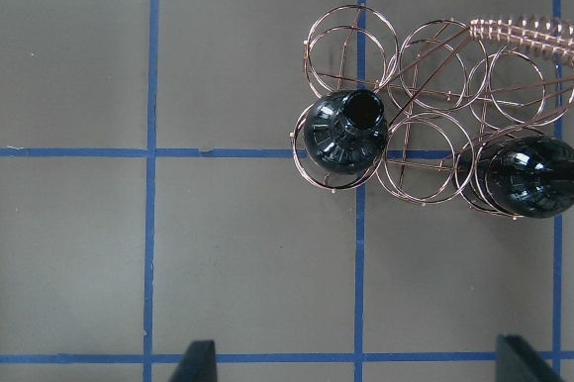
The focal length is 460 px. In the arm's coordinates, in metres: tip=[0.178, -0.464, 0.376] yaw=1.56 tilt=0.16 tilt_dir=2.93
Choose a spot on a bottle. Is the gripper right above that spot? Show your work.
Bottle: pixel (346, 124)
Where the gripper would land: (321, 248)
Gap right in the image ≈ 0.010 m
Gap up in the image ≈ 0.101 m
Image right, in the arm's axes = (cos(yaw), sin(yaw)) = (cos(1.56), sin(1.56)) = (0.011, 1.000)
Image up, in the arm's axes = (-sin(yaw), cos(yaw)) = (-1.000, 0.011)
Move = gap right * image right + gap up * image up = 0.010 * (0.011, 1.000) + 0.101 * (-1.000, 0.011) = (-0.101, 0.011) m
Target = tip + move = (0.178, -0.464) + (-0.101, 0.011) = (0.077, -0.453) m
Length of the move = sqrt((-0.101)^2 + 0.011^2) = 0.102 m
Lined up (within 0.02 m)? 0.102 >= 0.02, so no
